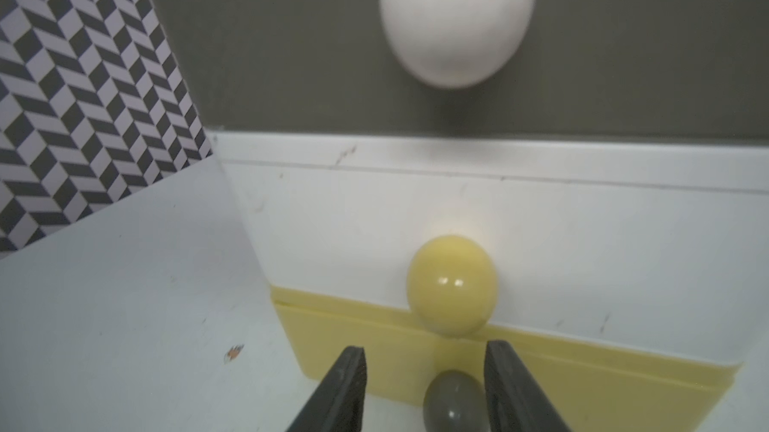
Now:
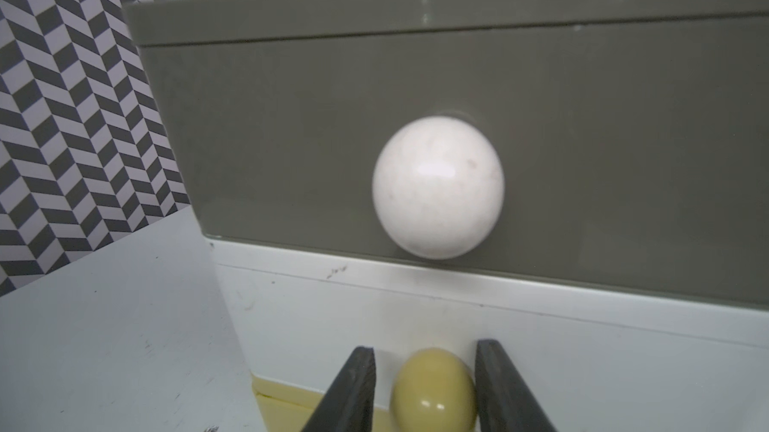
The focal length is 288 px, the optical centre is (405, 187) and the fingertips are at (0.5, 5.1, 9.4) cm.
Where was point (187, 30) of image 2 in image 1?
out of view
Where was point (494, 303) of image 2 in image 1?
[517, 174]
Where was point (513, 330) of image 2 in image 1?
[536, 204]
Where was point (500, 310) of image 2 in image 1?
[523, 182]
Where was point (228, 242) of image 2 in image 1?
[231, 133]
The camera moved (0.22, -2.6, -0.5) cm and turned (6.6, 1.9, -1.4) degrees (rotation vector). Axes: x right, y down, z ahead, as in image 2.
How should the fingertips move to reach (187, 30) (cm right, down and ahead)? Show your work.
In image 1: out of view, so can't triangulate
Depth by eye ≈ 8.0 cm
Right of the camera ≈ -6.1 cm
Down from the camera ≈ -4.1 cm
From the fingertips = (right, down, depth) - fingertips = (-6.1, -4.1, 8.0) - (0.5, 5.1, 9.4) = (-6.6, -9.2, -1.4) cm
Between the fingers? no
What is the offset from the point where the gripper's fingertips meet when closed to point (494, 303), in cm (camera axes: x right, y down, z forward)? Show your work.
In image 1: (517, 174)
Lens distortion: small, but non-square pixels can throw off triangulation
Depth by eye ≈ 8.4 cm
Right of the camera ≈ 2.6 cm
Down from the camera ≈ 3.2 cm
From the fingertips = (right, down, depth) - fingertips = (2.6, 3.2, 8.4) - (0.5, 5.1, 9.4) = (2.1, -1.9, -1.0) cm
Between the fingers? no
